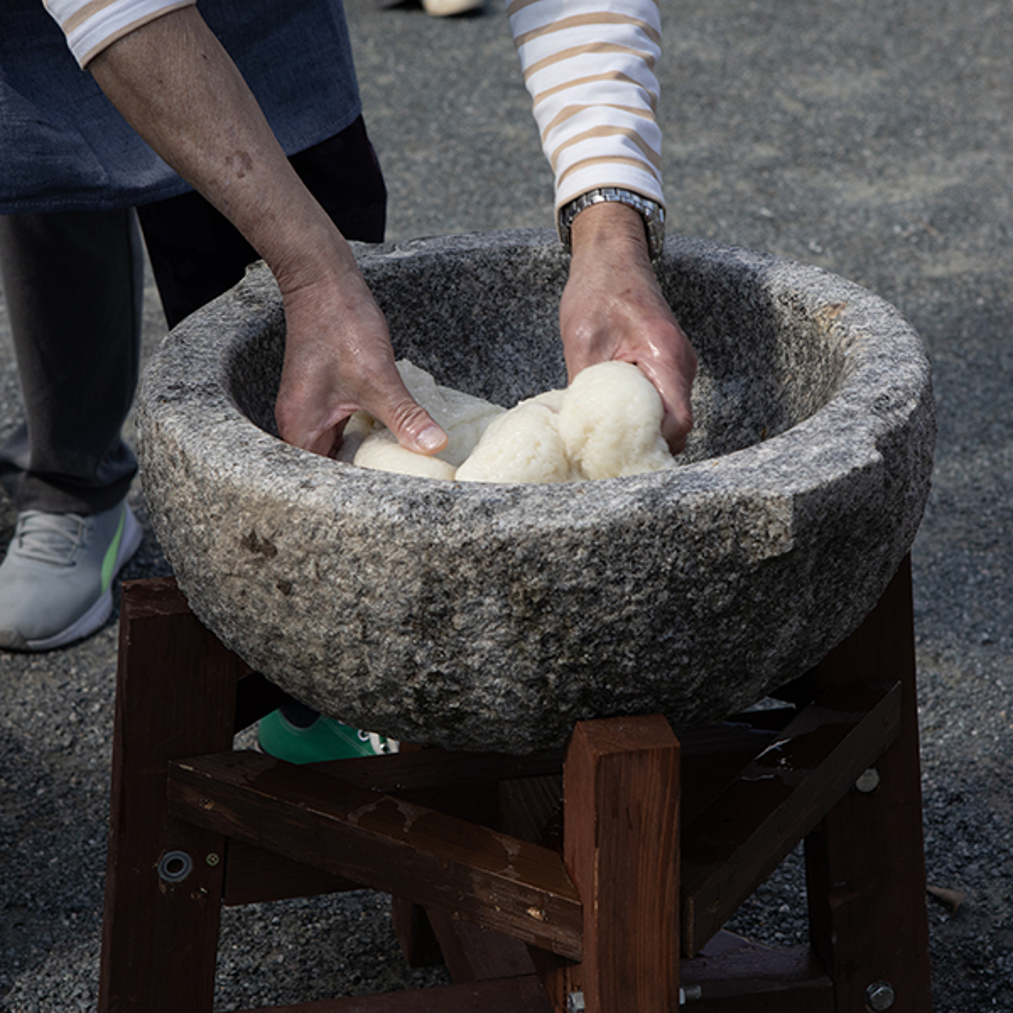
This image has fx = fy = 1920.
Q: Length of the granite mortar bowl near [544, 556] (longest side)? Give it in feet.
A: 1.5
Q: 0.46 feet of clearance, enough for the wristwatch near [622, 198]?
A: Yes
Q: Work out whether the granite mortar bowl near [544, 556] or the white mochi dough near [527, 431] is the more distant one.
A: white mochi dough
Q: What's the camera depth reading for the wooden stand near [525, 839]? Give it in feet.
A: 4.4
